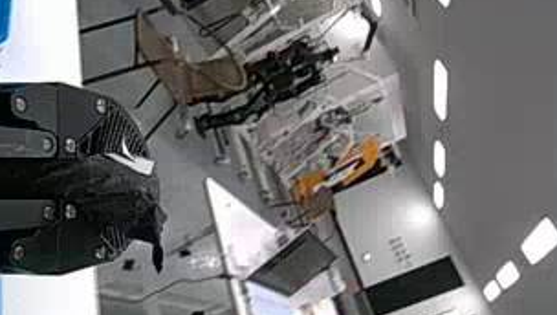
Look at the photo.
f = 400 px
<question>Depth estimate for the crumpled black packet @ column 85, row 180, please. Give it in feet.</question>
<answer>0.5 feet</answer>
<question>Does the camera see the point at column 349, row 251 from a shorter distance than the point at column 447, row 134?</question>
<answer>no</answer>
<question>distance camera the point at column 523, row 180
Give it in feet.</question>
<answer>14.3 feet</answer>
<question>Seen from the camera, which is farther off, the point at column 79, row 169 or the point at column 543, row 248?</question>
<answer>the point at column 543, row 248</answer>
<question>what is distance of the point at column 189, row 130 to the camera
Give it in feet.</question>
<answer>10.4 feet</answer>
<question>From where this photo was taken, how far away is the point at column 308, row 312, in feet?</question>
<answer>4.9 feet</answer>
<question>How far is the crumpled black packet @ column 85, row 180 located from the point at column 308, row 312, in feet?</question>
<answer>4.9 feet</answer>
